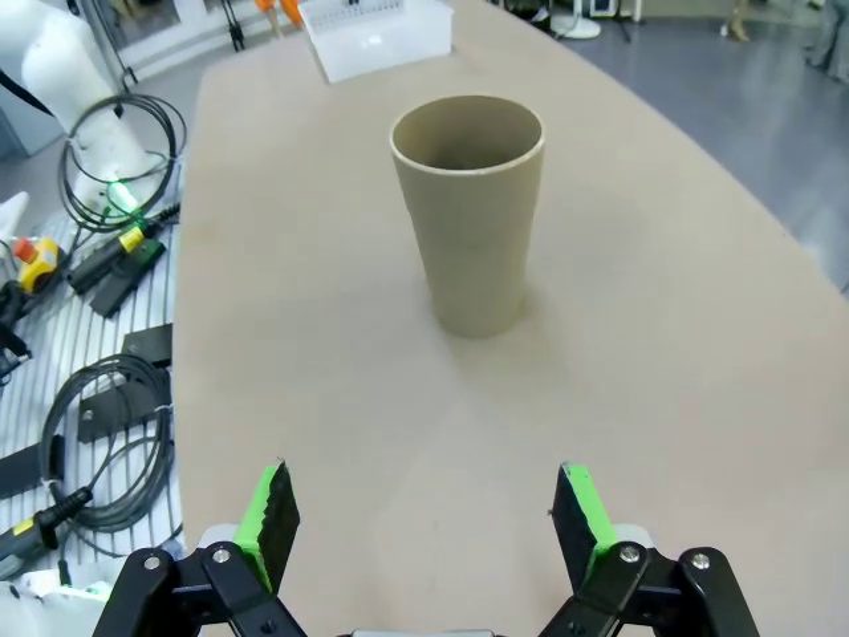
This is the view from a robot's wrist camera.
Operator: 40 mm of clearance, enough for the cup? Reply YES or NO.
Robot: NO
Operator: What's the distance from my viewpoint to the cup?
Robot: roughly 249 mm
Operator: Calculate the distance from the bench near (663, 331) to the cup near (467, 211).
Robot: roughly 196 mm
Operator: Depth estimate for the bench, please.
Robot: roughly 342 mm
